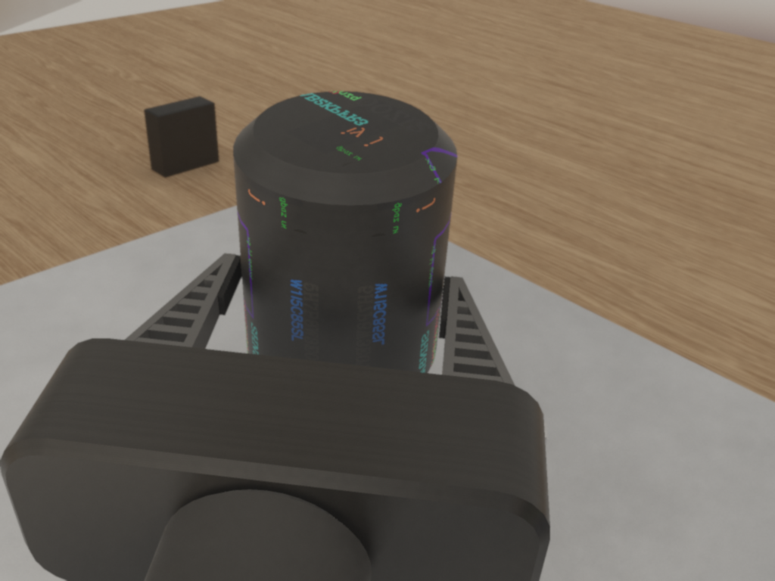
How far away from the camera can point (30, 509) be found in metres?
0.182

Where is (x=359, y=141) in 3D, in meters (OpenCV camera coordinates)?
(-0.008, -0.042, 0.231)

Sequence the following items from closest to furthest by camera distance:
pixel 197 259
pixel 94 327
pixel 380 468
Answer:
pixel 380 468 → pixel 94 327 → pixel 197 259

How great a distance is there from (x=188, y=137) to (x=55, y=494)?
8.597 feet

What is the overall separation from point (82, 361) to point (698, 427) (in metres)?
0.294

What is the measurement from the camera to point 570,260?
7.575 ft

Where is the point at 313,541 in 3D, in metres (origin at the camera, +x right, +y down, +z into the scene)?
(-0.014, 0.049, 0.160)

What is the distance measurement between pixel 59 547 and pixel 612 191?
2.678 m

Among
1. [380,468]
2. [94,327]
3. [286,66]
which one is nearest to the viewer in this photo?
[380,468]

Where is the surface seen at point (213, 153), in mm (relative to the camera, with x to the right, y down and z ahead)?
(-582, -460, 2773)

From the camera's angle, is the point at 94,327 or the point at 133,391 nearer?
the point at 133,391

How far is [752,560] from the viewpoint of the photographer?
320 mm

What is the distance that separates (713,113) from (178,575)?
3.625m

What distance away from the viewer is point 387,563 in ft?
0.590

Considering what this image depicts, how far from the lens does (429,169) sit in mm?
226

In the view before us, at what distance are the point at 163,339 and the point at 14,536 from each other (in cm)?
14.1

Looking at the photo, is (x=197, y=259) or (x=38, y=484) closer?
(x=38, y=484)

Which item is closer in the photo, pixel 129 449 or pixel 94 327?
pixel 129 449

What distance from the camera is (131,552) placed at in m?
0.188

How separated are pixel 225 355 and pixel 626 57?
4.219 meters

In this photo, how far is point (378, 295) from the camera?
9.25 inches

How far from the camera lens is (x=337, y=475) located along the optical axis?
0.549 feet

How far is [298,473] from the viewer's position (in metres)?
0.168
